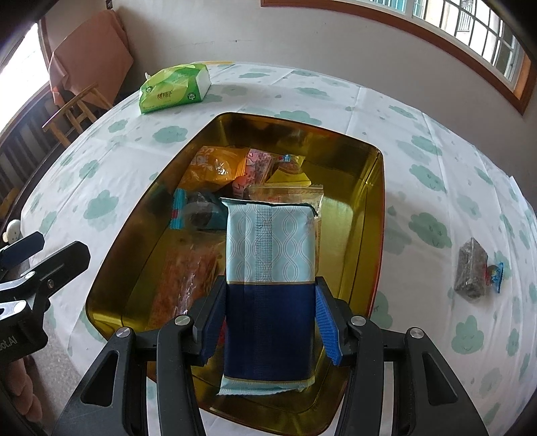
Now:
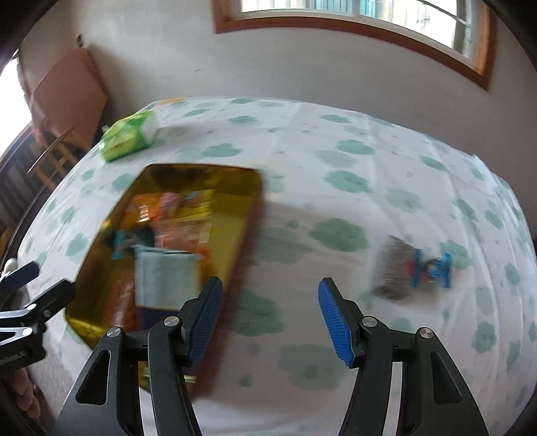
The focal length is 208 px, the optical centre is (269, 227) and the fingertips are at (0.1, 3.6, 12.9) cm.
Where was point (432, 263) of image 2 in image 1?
[494, 269]
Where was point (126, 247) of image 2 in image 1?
[192, 212]
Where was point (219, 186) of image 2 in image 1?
[308, 155]
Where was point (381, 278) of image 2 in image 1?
[470, 277]
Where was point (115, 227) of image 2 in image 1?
[172, 186]
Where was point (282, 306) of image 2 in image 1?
[388, 298]
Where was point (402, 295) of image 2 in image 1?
[478, 295]
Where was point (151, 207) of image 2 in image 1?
[232, 164]
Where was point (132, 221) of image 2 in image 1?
[202, 179]
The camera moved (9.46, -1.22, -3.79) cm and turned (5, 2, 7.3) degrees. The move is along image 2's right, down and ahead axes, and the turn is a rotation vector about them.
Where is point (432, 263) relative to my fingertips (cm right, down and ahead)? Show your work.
Same point in image 1: (494, 269)
Lens distortion: too large to triangulate
Estimated depth ≈ 17.2 cm
Right of the camera ≈ 17.9 cm
Down from the camera ≈ 4.0 cm
Offset = (right, down, depth) - fingertips = (17.9, 4.0, 17.2) - (0.1, 3.6, 12.9) = (17.8, 0.4, 4.3) cm
Between the fingers? no
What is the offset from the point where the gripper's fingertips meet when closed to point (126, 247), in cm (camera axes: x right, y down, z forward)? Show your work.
Same point in image 1: (192, 212)
Lens distortion: too large to triangulate
Estimated depth ≈ 19.3 cm
Right of the camera ≈ -16.1 cm
Down from the camera ≈ 2.3 cm
Offset = (right, down, depth) - fingertips = (-16.1, 2.3, 19.3) - (0.1, 3.6, 12.9) = (-16.2, -1.3, 6.4) cm
Between the fingers? no
